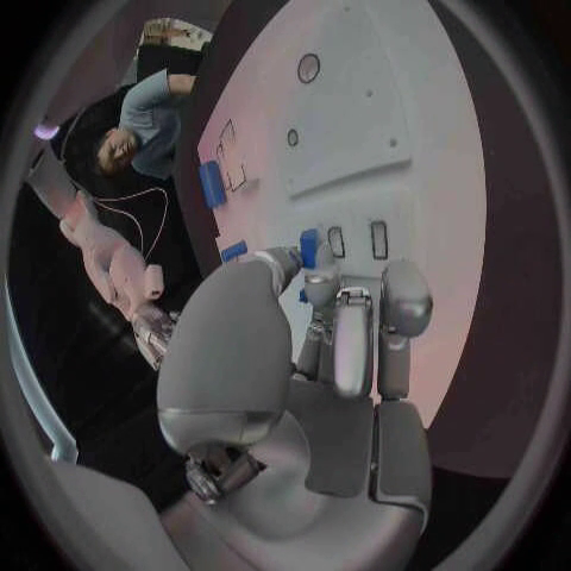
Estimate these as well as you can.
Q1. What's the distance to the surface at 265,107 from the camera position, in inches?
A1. 4.9 inches

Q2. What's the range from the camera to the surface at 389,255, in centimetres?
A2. 10.4 centimetres

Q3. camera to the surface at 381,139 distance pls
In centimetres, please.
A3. 7.8 centimetres

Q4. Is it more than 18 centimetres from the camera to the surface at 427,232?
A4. no

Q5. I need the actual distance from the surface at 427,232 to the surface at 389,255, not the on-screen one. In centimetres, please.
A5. 3.1 centimetres

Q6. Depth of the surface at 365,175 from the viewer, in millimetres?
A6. 100 millimetres

